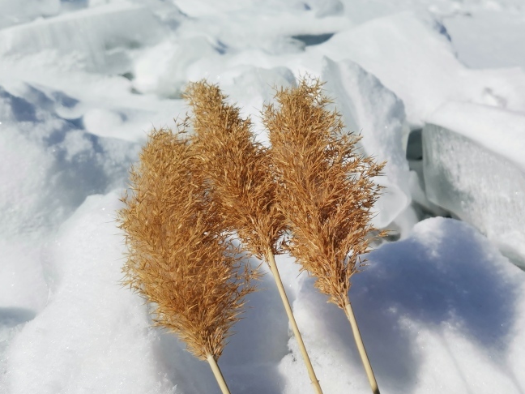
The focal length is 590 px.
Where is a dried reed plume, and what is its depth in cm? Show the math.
Pixel: (322, 187)
Endpoints: (300, 84), (348, 303)
Apparent size = sqrt((348 - 300)^2 + (303 - 84)^2) = 224 px
Actual size: about 19.9 cm
Depth = focal length * actual size / apparent size = 590 * 19.9 / 224 = 52.4 cm
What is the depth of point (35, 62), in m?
1.21
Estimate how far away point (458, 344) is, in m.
0.71
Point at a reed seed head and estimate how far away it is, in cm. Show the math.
Pixel: (181, 246)
Endpoints: (151, 134), (215, 358)
Apparent size = sqrt((215 - 151)^2 + (358 - 134)^2) = 233 px
Actual size: about 19.9 cm
Depth = focal length * actual size / apparent size = 590 * 19.9 / 233 = 50.4 cm
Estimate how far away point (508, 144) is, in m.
0.92
